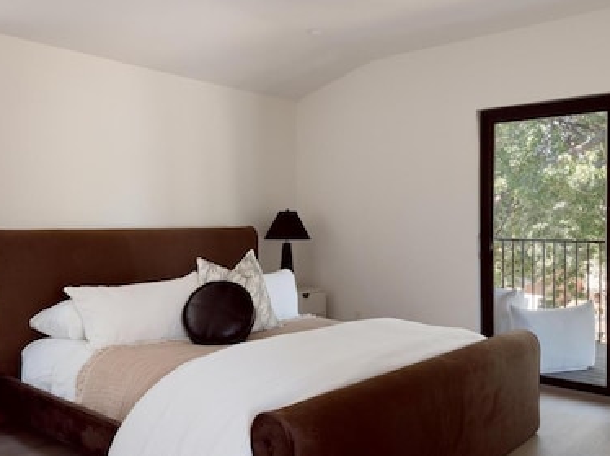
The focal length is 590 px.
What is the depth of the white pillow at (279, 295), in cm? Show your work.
Endpoints: (277, 270), (290, 320)
Real span ≈ 35.7 cm
Span in pixels = √((290 - 277)² + (320 - 270)²) = 52 px
Depth = focal length · real span / span in pixels = 590 · 35.7 / 52 = 405.1 cm
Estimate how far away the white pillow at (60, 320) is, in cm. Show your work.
Endpoints: (29, 320), (82, 320)
Real span ≈ 30.2 cm
Span in pixels = 82 - 29 = 53 px
Depth = focal length · real span / span in pixels = 590 · 30.2 / 53 = 336.2 cm
